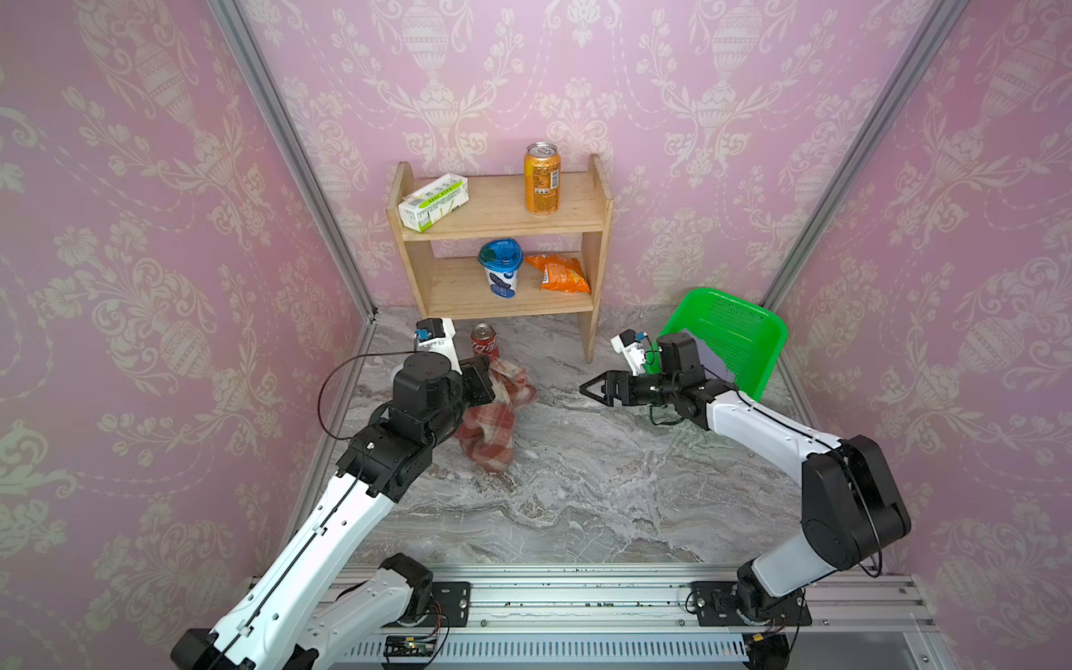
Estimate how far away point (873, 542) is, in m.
0.452
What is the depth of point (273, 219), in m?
0.843
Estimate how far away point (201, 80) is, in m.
0.665
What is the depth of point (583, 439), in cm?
96.2
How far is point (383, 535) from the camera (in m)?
0.836
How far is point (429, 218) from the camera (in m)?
0.750
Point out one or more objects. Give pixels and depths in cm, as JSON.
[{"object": "black power connector", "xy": [764, 650], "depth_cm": 72.5}, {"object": "wooden two-tier shelf", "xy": [447, 290], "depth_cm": 97.3}, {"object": "orange drink can", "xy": [542, 168], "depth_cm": 70.9}, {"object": "orange snack bag", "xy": [563, 272], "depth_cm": 92.3}, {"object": "white green tissue box", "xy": [421, 209], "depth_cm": 73.1}]
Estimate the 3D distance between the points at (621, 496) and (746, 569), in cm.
27.2
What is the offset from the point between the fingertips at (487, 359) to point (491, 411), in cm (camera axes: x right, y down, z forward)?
0.3, 9.4, 3.7
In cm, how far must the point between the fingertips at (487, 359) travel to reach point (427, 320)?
14.8
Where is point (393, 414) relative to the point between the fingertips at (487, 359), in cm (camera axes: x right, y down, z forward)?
-8.6, 6.2, -19.9
